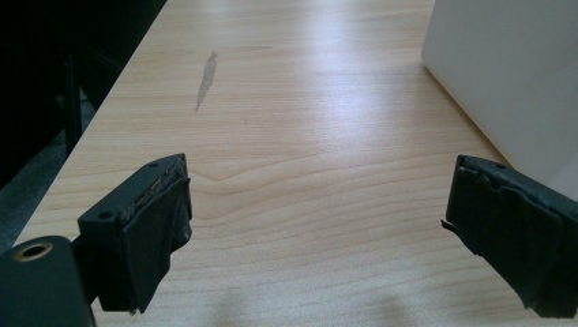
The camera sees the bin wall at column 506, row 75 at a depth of 0.160 m.
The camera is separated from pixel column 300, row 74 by 0.247 m.
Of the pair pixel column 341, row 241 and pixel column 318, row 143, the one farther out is pixel column 318, row 143.
